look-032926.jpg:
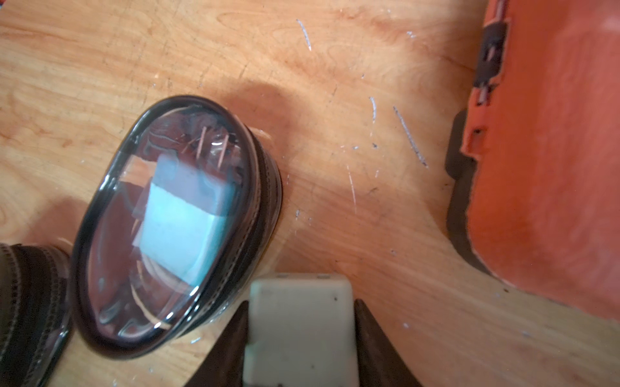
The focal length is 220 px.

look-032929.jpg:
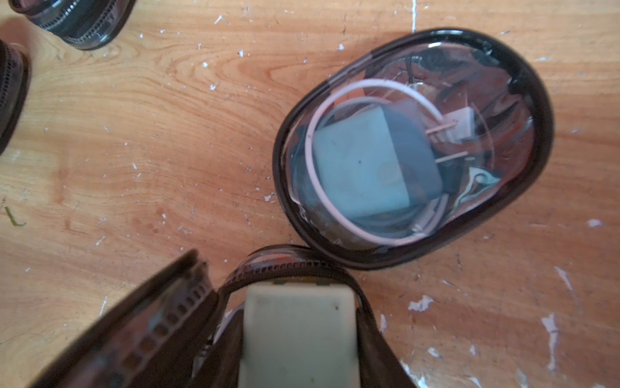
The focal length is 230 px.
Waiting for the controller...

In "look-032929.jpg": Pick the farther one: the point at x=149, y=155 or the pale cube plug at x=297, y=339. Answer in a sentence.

Between the point at x=149, y=155 and the pale cube plug at x=297, y=339, the one lying at greater depth is the point at x=149, y=155.

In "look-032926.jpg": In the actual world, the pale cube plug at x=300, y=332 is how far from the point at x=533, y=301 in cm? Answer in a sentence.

The pale cube plug at x=300, y=332 and the point at x=533, y=301 sit about 9.3 centimetres from each other.

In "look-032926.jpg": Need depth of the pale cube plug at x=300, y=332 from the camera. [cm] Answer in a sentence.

The depth of the pale cube plug at x=300, y=332 is 7.9 centimetres.

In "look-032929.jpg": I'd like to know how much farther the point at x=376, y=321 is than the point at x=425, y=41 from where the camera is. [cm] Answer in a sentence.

Subtracting the depth of the point at x=425, y=41 from that of the point at x=376, y=321 gives 2.4 centimetres.

